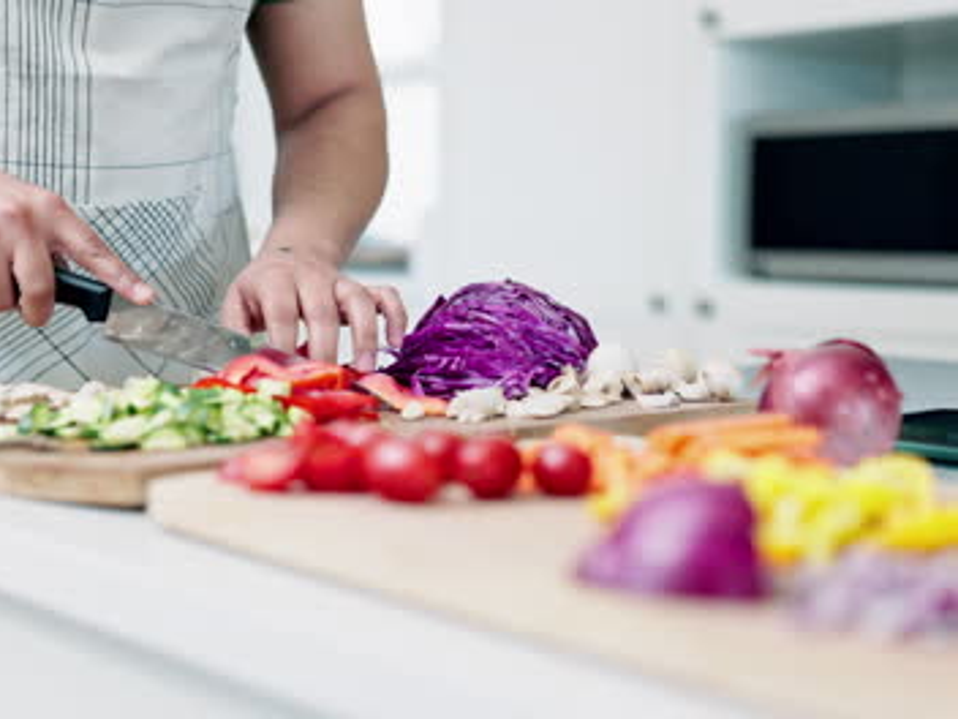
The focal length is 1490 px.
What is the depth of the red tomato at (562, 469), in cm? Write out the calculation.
Edges: (530, 469), (592, 469)
True span ≈ 3.0 cm
Span in pixels = 592 − 530 = 62 px
Distance = focal length × true span ÷ span in pixels = 1490 × 3.0 ÷ 62 = 72.1 cm
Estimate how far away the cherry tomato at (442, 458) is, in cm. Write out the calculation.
Edges: (444, 430), (444, 480)
True span ≈ 2.4 cm
Span in pixels = 480 − 430 = 50 px
Distance = focal length × true span ÷ span in pixels = 1490 × 2.4 ÷ 50 = 71.5 cm
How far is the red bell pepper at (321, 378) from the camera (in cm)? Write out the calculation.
Edges: (290, 376), (355, 374)
True span ≈ 4.7 cm
Span in pixels = √((355 − 290)² + (376 − 374)²) = 65 px
Distance = focal length × true span ÷ span in pixels = 1490 × 4.7 ÷ 65 = 107.7 cm
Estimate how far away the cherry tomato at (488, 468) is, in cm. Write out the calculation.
Edges: (455, 468), (522, 468)
True span ≈ 3.2 cm
Span in pixels = 522 − 455 = 67 px
Distance = focal length × true span ÷ span in pixels = 1490 × 3.2 ÷ 67 = 71.2 cm
